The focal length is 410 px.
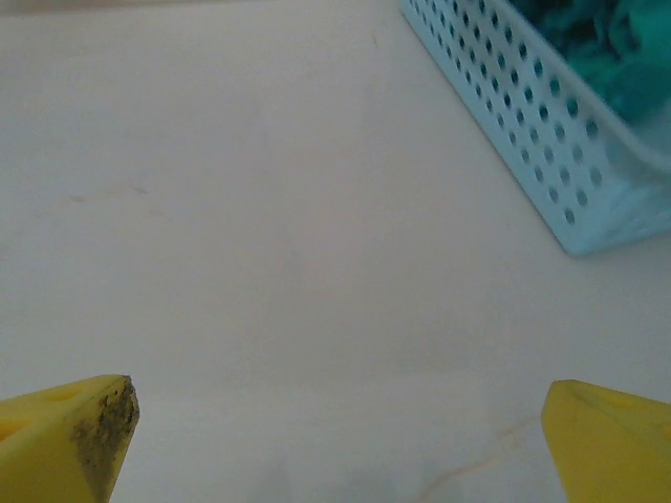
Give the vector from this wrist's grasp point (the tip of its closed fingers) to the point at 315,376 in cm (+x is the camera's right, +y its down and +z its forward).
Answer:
(-1.0, 2.7, 10.4)

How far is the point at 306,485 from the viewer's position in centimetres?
17.5

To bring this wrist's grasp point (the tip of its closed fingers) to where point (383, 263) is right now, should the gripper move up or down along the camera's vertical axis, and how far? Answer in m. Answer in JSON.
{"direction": "up", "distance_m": 0.027}

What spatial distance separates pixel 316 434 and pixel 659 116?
27.7 cm

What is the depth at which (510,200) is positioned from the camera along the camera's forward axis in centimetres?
24.6

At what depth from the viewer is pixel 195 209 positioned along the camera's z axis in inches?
10.03

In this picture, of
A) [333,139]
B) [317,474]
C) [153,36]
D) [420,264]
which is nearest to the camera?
[317,474]

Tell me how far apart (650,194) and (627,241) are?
51 mm

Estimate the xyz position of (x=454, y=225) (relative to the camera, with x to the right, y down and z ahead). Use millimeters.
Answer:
(70, -15, 239)

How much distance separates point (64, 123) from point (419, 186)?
262 millimetres

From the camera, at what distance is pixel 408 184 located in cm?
25.6

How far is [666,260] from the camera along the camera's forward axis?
0.220 m

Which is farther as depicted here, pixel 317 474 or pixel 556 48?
pixel 556 48

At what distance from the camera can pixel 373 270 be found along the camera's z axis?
0.226 metres

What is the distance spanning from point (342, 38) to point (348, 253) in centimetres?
20.6

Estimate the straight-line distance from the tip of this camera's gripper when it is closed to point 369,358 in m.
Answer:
0.110

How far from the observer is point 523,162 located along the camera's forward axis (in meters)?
0.235

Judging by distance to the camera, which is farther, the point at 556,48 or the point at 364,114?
the point at 364,114

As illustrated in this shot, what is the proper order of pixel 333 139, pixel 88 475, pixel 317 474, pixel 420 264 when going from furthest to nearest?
pixel 333 139, pixel 420 264, pixel 317 474, pixel 88 475

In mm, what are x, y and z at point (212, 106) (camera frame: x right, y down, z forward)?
(-89, -107, 302)

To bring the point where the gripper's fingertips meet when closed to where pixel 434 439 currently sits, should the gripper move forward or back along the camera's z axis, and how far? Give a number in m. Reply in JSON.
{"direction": "forward", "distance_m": 0.088}

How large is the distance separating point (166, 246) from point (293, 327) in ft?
0.304

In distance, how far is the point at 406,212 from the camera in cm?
24.5

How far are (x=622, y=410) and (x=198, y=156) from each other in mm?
265

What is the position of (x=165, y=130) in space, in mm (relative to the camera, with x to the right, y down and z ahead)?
(-120, -86, 292)

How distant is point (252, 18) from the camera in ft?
1.181

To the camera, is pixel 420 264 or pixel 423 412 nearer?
pixel 423 412
